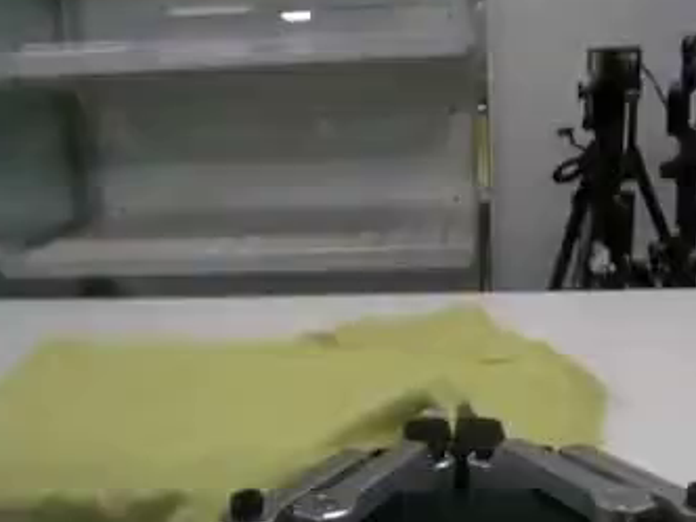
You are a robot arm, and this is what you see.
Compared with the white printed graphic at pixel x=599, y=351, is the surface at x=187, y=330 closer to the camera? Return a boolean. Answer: white printed graphic not visible
Where in the image can you see the shirt? Answer: x=198, y=420
